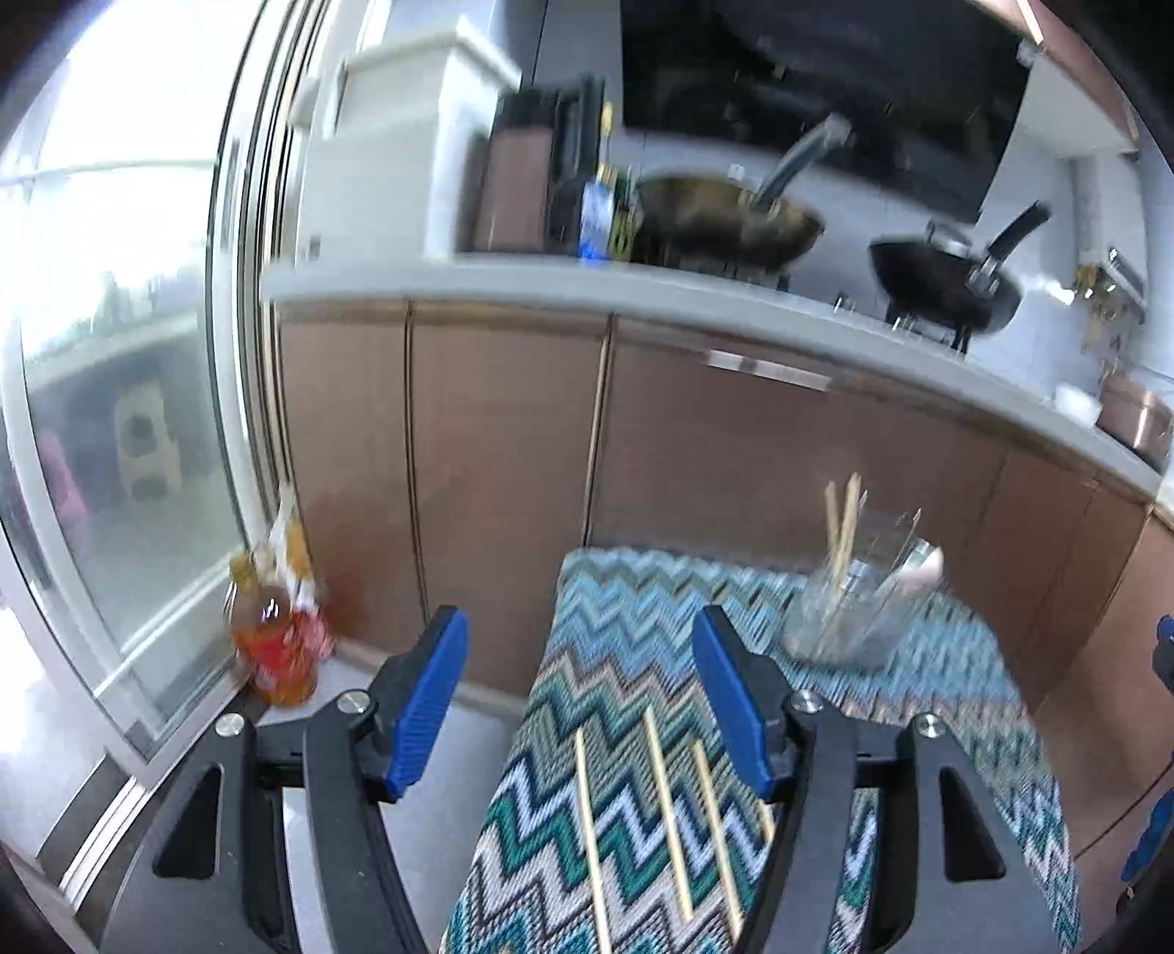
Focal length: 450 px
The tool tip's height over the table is 23 centimetres.
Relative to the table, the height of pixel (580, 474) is 9 centimetres.
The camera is 32 centimetres above the table.
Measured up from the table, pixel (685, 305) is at 31 centimetres.
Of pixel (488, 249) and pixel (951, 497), pixel (488, 249) is higher.
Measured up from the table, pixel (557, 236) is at 37 centimetres.
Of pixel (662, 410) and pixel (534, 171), pixel (662, 410) is lower.
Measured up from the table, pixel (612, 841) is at 0 centimetres.
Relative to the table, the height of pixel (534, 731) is 0 centimetres.
